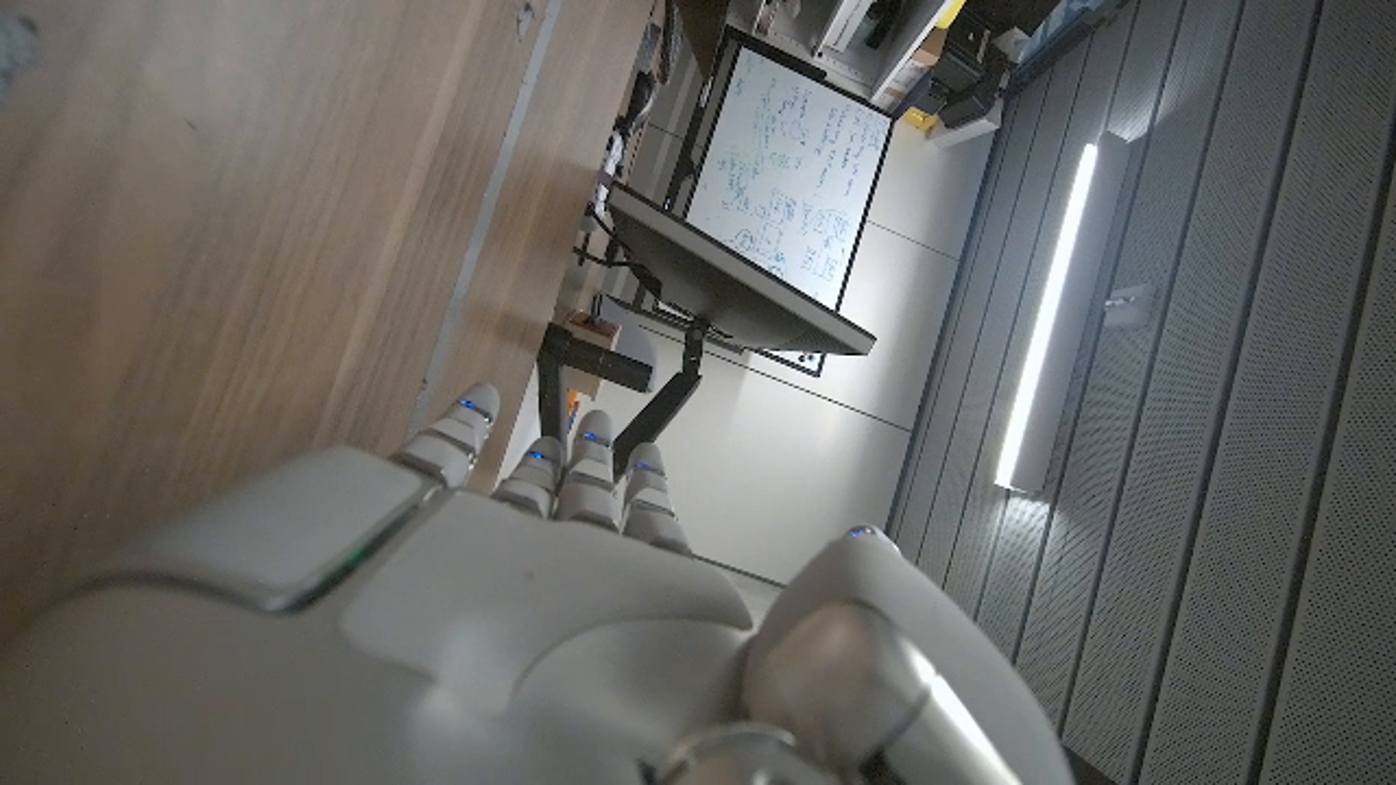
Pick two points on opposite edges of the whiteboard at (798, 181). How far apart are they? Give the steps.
Physical size ≈ 74.6 cm
Edges: (708, 152), (866, 203)
Size in the image = √((866 − 708)² + (203 − 152)²) = 166 px
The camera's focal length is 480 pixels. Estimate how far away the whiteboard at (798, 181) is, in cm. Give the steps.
Distance from the camera = focal length × physical size ÷ size in the image = 480 × 74.6 ÷ 166 = 215.7 cm
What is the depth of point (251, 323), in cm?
13.8
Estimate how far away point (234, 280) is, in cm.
12.8
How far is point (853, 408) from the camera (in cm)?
244.5
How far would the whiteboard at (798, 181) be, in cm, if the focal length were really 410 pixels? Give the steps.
Distance from the camera = focal length × physical size ÷ size in the image = 410 × 74.6 ÷ 166 = 184.3 cm
